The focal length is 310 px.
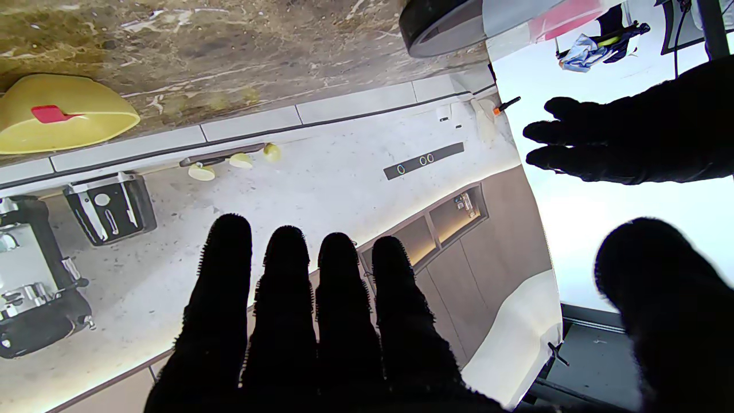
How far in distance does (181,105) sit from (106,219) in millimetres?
285

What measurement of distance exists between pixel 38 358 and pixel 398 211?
0.775m

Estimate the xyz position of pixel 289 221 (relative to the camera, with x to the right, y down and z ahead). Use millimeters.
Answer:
(-152, 37, 710)

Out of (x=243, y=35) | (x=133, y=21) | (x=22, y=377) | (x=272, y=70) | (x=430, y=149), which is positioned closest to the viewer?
(x=133, y=21)

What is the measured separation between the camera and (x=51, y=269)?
1.604ft

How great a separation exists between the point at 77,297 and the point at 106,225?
0.121 m

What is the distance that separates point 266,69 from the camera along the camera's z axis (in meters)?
0.379

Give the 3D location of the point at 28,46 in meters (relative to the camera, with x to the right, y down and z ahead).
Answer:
(-0.204, -0.099, 0.190)

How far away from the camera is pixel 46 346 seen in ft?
1.556

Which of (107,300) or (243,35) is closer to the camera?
(243,35)

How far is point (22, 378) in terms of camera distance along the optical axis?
1.492 ft

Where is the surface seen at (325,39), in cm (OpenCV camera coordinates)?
(-3.4, -18.2, 34.5)

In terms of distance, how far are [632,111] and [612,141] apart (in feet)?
0.087

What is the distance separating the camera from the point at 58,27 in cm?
18.4

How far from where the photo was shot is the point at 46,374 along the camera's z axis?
470 millimetres

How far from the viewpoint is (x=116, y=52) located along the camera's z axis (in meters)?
0.231

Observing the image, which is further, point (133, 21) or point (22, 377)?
point (22, 377)

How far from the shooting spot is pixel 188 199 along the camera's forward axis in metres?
0.603

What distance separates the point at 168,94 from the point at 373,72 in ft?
1.142

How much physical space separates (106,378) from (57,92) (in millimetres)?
508

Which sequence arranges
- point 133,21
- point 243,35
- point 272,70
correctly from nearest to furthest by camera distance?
1. point 133,21
2. point 243,35
3. point 272,70

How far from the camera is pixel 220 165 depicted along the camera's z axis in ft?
2.126

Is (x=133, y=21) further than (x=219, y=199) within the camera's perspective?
No
